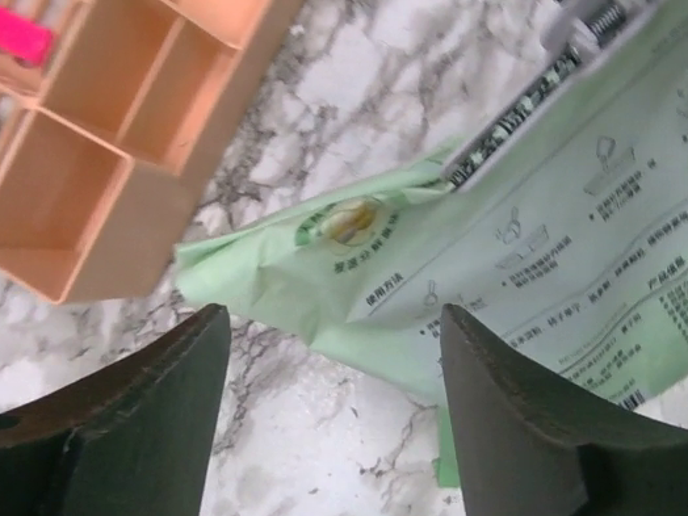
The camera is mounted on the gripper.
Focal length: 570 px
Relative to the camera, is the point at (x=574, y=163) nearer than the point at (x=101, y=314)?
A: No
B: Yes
B: Yes
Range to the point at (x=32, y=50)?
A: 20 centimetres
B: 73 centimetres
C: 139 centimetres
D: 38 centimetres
D: 38 centimetres
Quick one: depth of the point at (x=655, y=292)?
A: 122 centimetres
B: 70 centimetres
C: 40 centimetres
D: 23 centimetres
D: 23 centimetres
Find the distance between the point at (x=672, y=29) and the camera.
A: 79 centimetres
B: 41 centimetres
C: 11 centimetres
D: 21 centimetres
D: 21 centimetres
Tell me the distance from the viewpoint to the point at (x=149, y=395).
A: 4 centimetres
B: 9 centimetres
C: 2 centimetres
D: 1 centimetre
B: 9 centimetres
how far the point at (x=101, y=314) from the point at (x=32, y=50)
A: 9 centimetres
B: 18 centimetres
B: 18 centimetres
